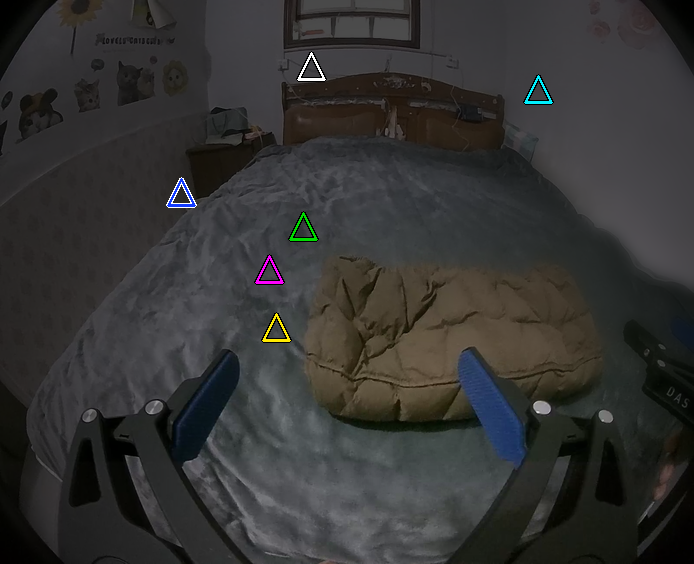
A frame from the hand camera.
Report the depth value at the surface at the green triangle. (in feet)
2.6
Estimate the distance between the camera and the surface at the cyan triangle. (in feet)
3.4
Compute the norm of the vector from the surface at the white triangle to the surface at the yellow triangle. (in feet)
6.9
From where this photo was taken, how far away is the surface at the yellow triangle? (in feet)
1.6
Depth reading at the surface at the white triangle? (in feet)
5.2
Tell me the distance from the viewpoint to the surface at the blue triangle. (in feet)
5.9
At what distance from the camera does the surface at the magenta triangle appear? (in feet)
2.0
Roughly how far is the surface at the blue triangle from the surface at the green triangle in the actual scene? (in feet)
5.6
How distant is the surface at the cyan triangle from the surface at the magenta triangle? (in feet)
6.3
